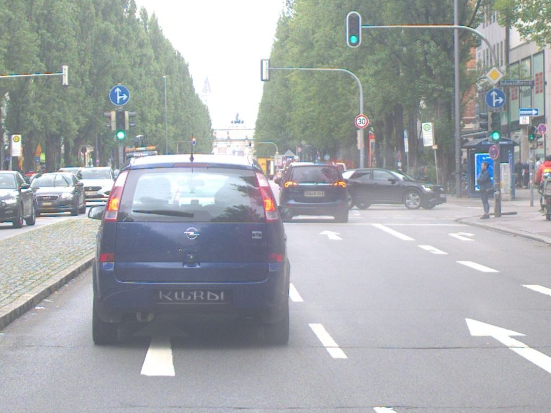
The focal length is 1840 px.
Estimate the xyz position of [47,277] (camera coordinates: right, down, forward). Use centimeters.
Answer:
(-280, 87, 2258)

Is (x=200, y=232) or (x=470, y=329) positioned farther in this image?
(x=470, y=329)

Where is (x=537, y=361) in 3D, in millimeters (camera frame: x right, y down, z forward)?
(2056, 1209, 14499)

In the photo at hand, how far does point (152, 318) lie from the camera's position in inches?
582

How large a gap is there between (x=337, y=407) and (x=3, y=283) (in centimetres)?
1010

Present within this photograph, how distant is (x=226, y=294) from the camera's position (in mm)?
14658

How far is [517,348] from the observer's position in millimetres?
15559

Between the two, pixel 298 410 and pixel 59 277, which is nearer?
pixel 298 410

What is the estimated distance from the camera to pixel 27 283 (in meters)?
21.4

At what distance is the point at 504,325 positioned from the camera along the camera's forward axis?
58.3 feet

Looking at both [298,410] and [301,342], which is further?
[301,342]

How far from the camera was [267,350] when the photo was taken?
15335mm

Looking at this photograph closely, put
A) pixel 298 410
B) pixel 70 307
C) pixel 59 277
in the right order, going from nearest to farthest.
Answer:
pixel 298 410, pixel 70 307, pixel 59 277

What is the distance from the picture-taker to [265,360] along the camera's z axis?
14.7 metres

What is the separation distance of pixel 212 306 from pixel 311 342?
1730 mm

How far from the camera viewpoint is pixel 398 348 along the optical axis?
51.1ft

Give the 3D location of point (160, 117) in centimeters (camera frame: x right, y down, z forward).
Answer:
(-342, -262, 5452)

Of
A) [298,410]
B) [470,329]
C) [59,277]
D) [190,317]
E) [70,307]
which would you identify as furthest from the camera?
[59,277]

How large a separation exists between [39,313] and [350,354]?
4.27 m

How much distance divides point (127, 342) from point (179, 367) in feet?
3.20

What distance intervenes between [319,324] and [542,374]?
14.5ft

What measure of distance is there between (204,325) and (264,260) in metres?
0.82

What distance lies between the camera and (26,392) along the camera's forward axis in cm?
1269
